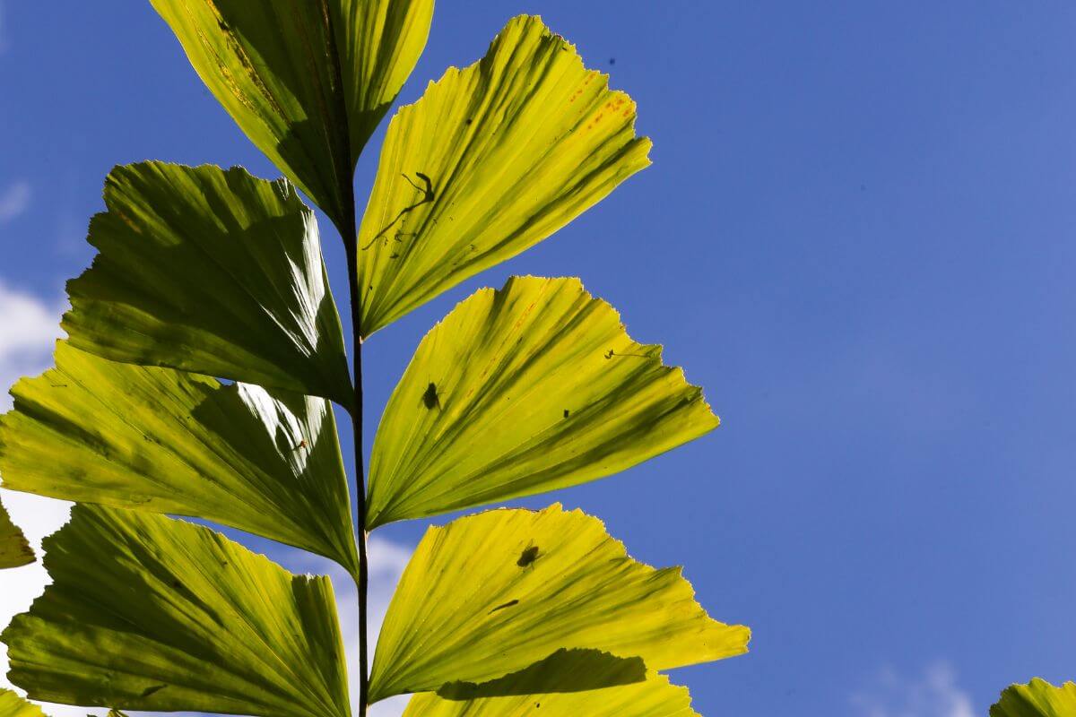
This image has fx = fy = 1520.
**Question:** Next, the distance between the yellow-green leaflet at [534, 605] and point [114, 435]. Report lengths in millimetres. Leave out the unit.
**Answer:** 215

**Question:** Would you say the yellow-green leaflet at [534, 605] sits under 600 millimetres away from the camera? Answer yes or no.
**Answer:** no

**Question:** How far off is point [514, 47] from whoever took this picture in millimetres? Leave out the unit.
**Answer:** 722

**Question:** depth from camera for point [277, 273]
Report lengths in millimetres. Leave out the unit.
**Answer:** 725

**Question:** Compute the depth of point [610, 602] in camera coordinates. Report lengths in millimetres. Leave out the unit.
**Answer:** 716

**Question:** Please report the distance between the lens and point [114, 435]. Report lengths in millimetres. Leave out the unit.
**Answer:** 713

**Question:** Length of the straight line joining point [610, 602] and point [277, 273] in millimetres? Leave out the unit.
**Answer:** 223

